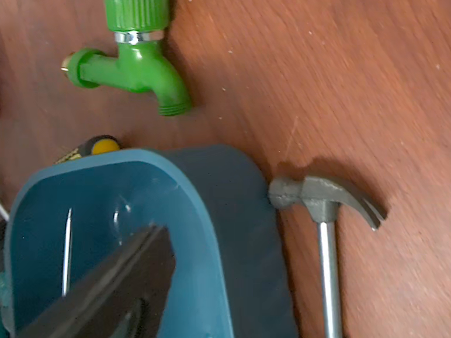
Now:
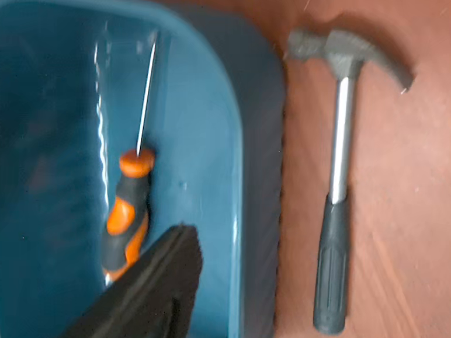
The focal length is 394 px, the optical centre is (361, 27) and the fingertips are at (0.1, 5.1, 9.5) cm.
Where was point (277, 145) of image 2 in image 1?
[282, 290]
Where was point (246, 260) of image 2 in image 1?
out of view
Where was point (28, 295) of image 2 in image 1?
out of view
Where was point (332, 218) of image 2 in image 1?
out of view
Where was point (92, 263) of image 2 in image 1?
out of view
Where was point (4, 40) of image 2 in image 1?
[38, 213]
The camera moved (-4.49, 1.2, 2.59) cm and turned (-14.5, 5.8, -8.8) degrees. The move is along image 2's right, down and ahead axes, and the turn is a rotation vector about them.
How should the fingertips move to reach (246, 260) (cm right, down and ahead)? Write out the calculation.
In image 1: out of view, so can't triangulate
Depth: about 17.5 cm
Right of the camera: about -5.1 cm
Down from the camera: about 9.7 cm
From the fingertips = (right, down, depth) - fingertips = (-5.1, 9.7, 17.5) - (0.1, 5.1, 9.5) = (-5.2, 4.6, 8.0) cm
Is that point where the fingertips would close? no
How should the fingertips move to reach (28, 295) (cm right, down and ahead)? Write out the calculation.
In image 1: out of view, so can't triangulate
Depth: about 22.5 cm
Right of the camera: about -19.0 cm
Down from the camera: about 14.4 cm
From the fingertips = (right, down, depth) - fingertips = (-19.0, 14.4, 22.5) - (0.1, 5.1, 9.5) = (-19.1, 9.3, 13.0) cm
Is that point where the fingertips would close? no
